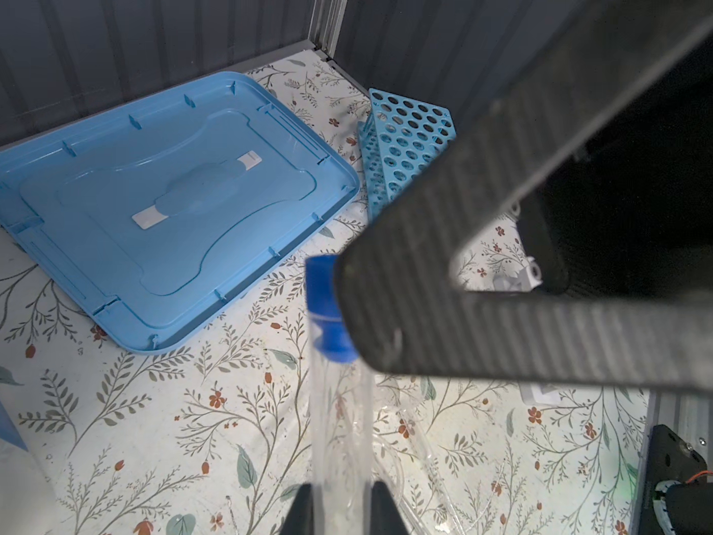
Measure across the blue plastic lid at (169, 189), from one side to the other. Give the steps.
Actual size ≈ 24.4 cm
Edges: (103, 113), (252, 283)
Apparent size = √((252 - 103)² + (283 - 113)²) = 226 px
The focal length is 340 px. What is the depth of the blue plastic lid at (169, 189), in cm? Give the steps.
Depth = focal length · actual size / apparent size = 340 · 24.4 / 226 = 36.7 cm
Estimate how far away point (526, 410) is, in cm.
39.1
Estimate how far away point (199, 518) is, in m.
0.259
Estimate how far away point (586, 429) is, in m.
0.404
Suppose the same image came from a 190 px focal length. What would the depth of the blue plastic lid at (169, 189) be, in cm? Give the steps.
Depth = focal length · actual size / apparent size = 190 · 24.4 / 226 = 20.5 cm
